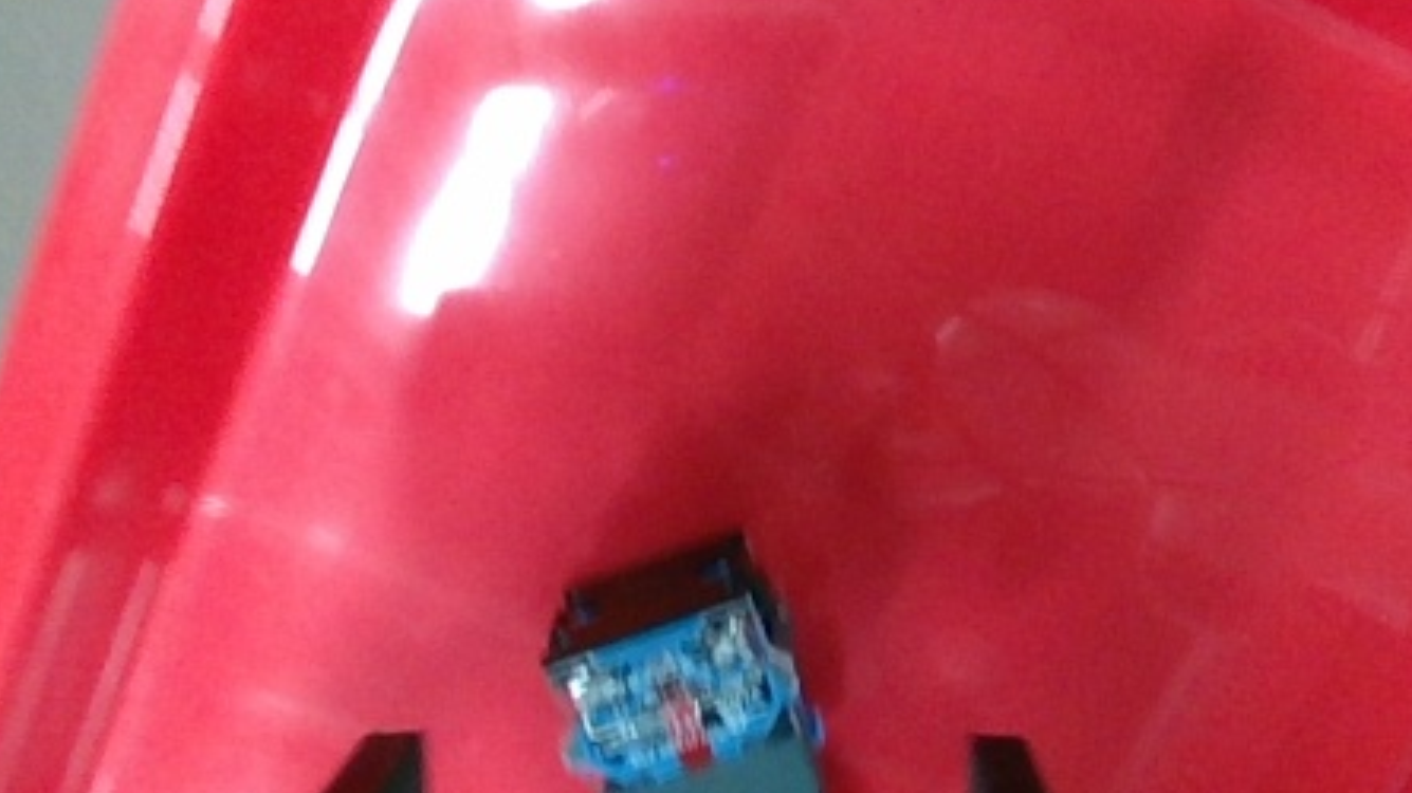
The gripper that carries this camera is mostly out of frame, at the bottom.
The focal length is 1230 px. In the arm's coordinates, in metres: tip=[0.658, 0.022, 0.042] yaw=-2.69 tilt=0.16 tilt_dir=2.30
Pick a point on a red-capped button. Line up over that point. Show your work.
Red-capped button: at (686, 727)
Where the gripper would land: (698, 726)
Gap right in the picture: about -0.002 m
Gap up in the picture: about 0.000 m
Picture right, in the arm's axes = (cos(yaw), sin(yaw)) = (cos(-2.69), sin(-2.69)) = (-0.900, -0.436)
Picture up, in the arm's axes = (-sin(yaw), cos(yaw)) = (0.436, -0.900)
Move = gap right * picture right + gap up * picture up = -0.002 * (-0.900, -0.436) + 0.000 * (0.436, -0.900) = (0.002, 0.001) m
New position = tip + move = (0.658, 0.022) + (0.002, 0.001) = (0.660, 0.023) m
Distance to move = sqrt(0.002^2 + 0.001^2) = 0.002 m
Lined up before moving (within 0.02 m)? 0.002 < 0.02, so yes
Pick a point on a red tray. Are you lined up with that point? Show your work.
Red tray: at (1020, 182)
Where the gripper would land: (698, 726)
Gap right in the picture: about 0.053 m
Gap up in the picture: about 0.073 m
Picture right, in the arm's axes = (cos(yaw), sin(yaw)) = (cos(-2.69), sin(-2.69)) = (-0.900, -0.436)
Picture up, in the arm's axes = (-sin(yaw), cos(yaw)) = (0.436, -0.900)
Move = gap right * picture right + gap up * picture up = 0.053 * (-0.900, -0.436) + 0.073 * (0.436, -0.900) = (-0.016, -0.089) m
New position = tip + move = (0.658, 0.022) + (-0.016, -0.089) = (0.642, -0.067) m
Distance to move = sqrt((-0.016)^2 + (-0.089)^2) = 0.090 m
Lined up (within 0.02 m)? 0.090 >= 0.02, so no
